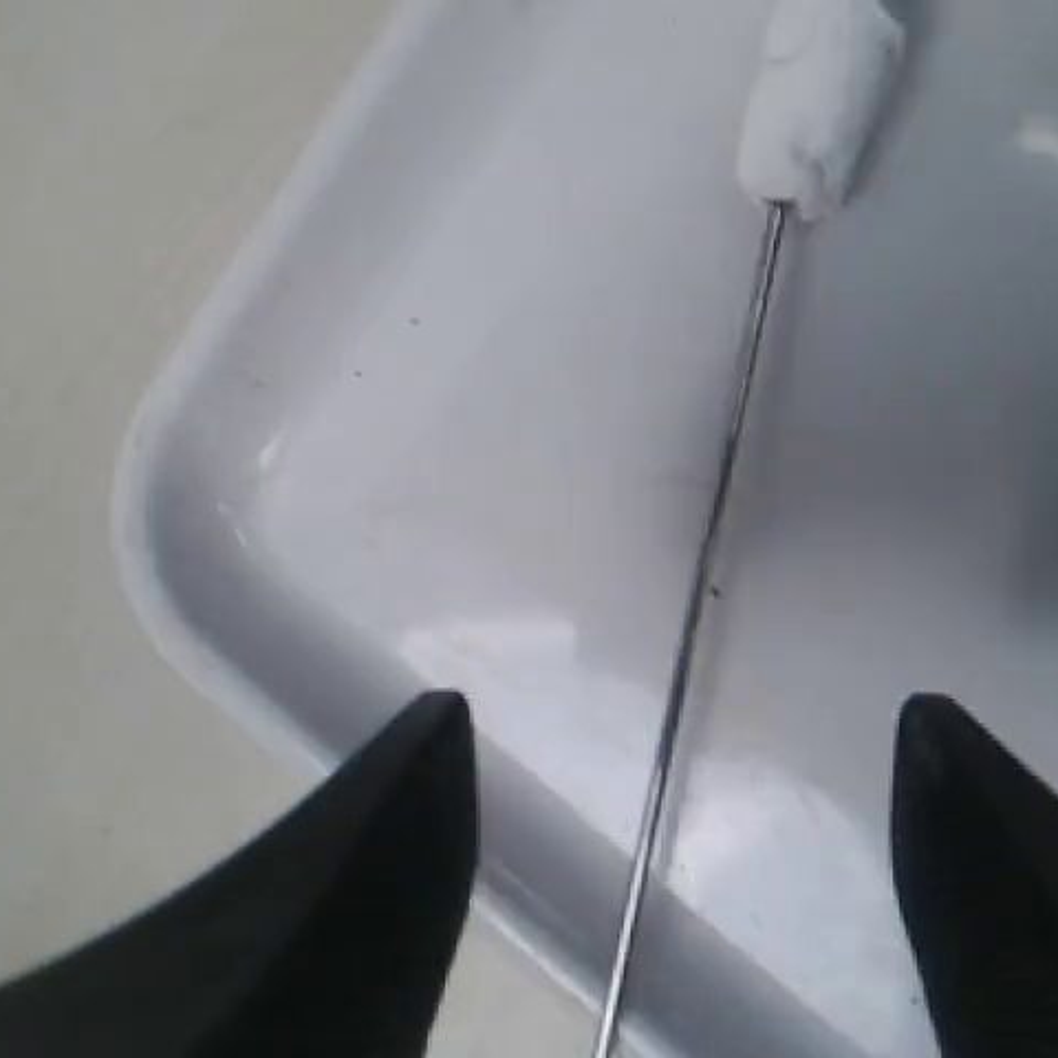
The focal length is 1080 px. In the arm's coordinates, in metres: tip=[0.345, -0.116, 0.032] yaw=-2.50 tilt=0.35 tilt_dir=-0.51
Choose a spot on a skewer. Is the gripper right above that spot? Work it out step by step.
Skewer: at (702, 598)
Where the gripper would land: (727, 683)
Error right in the image: about -0.005 m
Error up in the image: about 0.012 m
Image right, in the arm's axes = (cos(yaw), sin(yaw)) = (cos(-2.50), sin(-2.50)) = (-0.801, -0.598)
Image up, in the arm's axes = (-sin(yaw), cos(yaw)) = (0.598, -0.801)
Move = error right * image right + error up * image up = -0.005 * (-0.801, -0.598) + 0.012 * (0.598, -0.801) = (0.011, -0.007) m
Target = tip + move = (0.345, -0.116) + (0.011, -0.007) = (0.356, -0.123) m
Length of the move = sqrt(0.011^2 + (-0.007)^2) = 0.013 m
Lined up (within 0.02 m)? 0.013 < 0.02, so yes
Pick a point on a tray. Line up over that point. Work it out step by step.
Tray: at (219, 598)
Where the gripper would land: (727, 683)
Error right in the image: about -0.079 m
Error up in the image: about 0.011 m
Image right, in the arm's axes = (cos(yaw), sin(yaw)) = (cos(-2.50), sin(-2.50)) = (-0.801, -0.598)
Image up, in the arm's axes = (-sin(yaw), cos(yaw)) = (0.598, -0.801)
Move = error right * image right + error up * image up = -0.079 * (-0.801, -0.598) + 0.011 * (0.598, -0.801) = (0.070, 0.038) m
Target = tip + move = (0.345, -0.116) + (0.070, 0.038) = (0.415, -0.078) m
Length of the move = sqrt(0.070^2 + 0.038^2) = 0.080 m
Lined up before moving (within 0.02 m)? 0.080 >= 0.02, so no
